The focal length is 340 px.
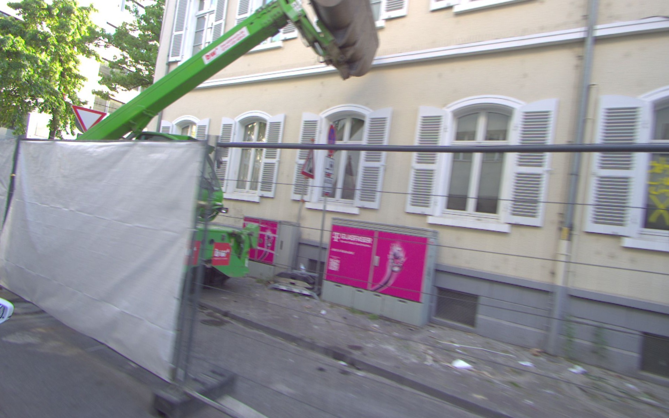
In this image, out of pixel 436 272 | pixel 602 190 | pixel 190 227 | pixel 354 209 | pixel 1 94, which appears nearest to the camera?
pixel 190 227

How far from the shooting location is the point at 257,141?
30.4 ft

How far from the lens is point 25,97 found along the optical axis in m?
22.0

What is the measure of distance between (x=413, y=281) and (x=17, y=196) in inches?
217

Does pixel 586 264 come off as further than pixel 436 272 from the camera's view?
No

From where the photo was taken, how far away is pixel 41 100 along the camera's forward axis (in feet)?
72.9

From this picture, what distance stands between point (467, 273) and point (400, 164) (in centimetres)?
238

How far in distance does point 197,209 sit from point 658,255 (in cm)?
599

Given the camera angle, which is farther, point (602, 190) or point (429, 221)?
point (429, 221)

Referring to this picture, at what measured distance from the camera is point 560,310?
5212 mm

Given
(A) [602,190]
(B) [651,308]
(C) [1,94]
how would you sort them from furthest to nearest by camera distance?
1. (C) [1,94]
2. (A) [602,190]
3. (B) [651,308]

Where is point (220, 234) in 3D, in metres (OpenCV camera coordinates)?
(-2.00, 0.27, 5.95)

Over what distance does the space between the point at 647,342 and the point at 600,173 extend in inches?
93.5

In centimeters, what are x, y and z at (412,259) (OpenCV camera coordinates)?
(130, 68, 589)

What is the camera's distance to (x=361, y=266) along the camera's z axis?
6.40 meters

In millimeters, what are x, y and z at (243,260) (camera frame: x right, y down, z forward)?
(-1760, 774, 6552)

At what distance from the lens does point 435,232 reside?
582 centimetres

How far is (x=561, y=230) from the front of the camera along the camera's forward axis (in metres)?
5.36

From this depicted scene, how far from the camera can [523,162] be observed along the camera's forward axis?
18.8 ft

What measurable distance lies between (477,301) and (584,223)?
201 cm

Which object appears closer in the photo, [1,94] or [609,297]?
[609,297]

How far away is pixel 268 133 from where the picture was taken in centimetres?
872

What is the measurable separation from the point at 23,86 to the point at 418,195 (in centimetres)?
2731
